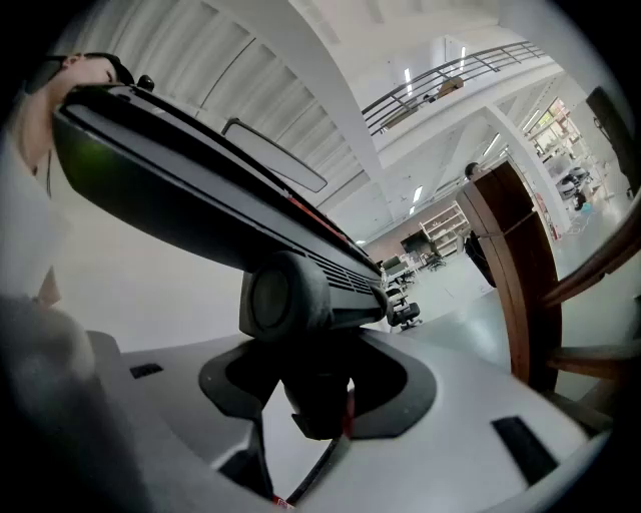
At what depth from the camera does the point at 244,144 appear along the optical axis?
31.20 inches

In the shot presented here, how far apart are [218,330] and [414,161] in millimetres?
3860

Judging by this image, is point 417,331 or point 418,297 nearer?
point 417,331

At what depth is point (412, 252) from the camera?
20.207ft

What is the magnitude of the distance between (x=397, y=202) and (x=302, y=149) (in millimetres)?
3832

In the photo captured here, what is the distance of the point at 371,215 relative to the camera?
469.0 cm

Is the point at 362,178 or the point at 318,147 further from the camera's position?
the point at 362,178

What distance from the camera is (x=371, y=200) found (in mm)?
3548

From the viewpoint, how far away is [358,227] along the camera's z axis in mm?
5242

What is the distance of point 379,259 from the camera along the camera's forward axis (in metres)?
7.256

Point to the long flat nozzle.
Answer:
[200, 190]

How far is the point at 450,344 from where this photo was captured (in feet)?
3.978

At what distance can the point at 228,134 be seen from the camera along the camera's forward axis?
684mm

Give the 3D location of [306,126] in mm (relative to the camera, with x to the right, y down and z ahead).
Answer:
(-127, -1223, 1185)

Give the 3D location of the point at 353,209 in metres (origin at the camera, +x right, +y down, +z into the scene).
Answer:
(0.806, -1.119, 3.607)

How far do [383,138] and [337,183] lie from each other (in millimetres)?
1039

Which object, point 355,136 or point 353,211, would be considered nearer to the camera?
point 355,136

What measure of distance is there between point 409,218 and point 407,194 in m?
2.740
